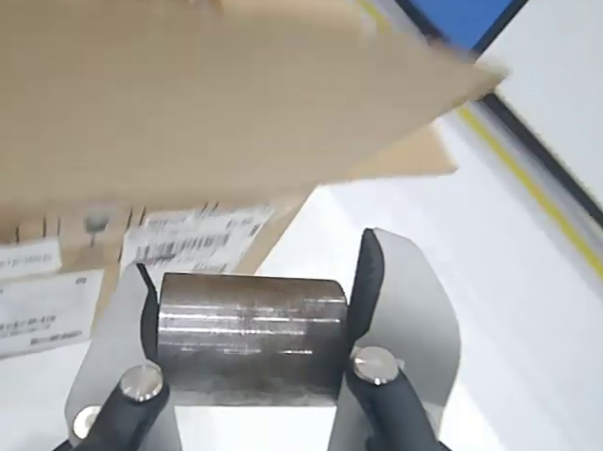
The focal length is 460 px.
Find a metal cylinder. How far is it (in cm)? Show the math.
Pixel: (235, 342)
Endpoints: (250, 405), (255, 277)
Apparent size = sqrt((255 - 250)**2 + (405 - 277)**2) = 128 px
True size ~ 3.1 cm
Distance = focal length * true size / apparent size = 460 * 3.1 / 128 = 11.1 cm
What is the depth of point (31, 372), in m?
0.302
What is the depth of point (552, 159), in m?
2.011
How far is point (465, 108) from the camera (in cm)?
211.4
